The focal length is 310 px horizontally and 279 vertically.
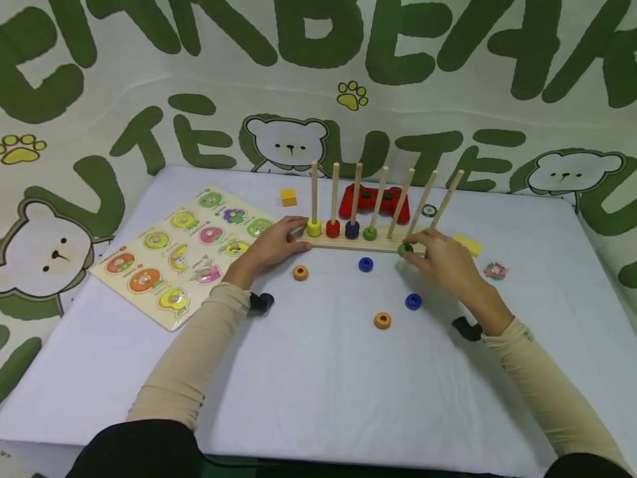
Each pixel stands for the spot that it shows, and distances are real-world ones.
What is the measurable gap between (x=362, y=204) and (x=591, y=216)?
1.736ft

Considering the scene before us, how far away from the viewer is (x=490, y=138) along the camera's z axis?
0.60m

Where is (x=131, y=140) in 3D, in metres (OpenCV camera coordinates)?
(-0.354, -0.208, 0.624)

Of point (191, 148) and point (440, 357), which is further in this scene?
point (191, 148)

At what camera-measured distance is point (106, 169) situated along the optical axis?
0.62m

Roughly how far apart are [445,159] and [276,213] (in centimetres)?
39.3

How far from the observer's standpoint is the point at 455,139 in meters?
0.61

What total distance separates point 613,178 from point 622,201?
64 millimetres

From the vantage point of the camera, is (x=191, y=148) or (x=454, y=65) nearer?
(x=454, y=65)

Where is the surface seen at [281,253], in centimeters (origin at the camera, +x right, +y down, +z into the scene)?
(-6.4, 2.7, 55.0)

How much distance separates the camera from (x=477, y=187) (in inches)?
28.17

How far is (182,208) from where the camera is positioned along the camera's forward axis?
2.251 ft

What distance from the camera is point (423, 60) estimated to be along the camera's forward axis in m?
0.49

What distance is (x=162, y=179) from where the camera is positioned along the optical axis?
73.7 cm

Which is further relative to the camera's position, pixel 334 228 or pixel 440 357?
pixel 334 228

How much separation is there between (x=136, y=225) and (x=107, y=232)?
5.2 cm

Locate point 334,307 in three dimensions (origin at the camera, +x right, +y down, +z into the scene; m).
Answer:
(0.029, 0.135, 0.547)

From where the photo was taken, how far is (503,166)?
649 mm

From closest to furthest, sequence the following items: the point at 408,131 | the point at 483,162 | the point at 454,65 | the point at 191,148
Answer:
the point at 454,65
the point at 408,131
the point at 483,162
the point at 191,148

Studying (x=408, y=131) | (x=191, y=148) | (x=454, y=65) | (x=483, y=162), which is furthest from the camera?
(x=191, y=148)

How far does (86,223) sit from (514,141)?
84.3 cm

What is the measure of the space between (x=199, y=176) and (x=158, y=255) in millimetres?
242

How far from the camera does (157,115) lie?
650 mm
